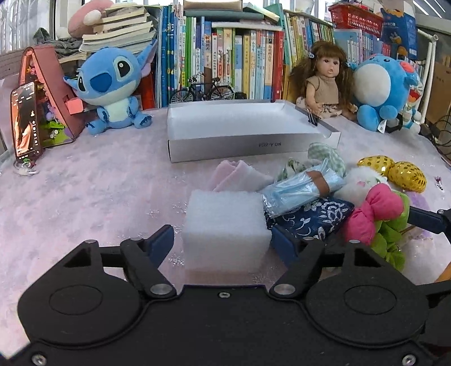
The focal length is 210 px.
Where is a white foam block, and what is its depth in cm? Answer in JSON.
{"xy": [224, 222], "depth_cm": 14.7}
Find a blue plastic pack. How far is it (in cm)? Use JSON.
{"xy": [301, 188], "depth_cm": 18.2}
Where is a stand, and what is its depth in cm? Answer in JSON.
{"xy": [64, 96], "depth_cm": 36.0}
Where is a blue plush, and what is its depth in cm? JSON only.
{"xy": [380, 87], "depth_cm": 40.6}
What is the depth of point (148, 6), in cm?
39.2
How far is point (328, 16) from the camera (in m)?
0.592
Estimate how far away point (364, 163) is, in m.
0.248
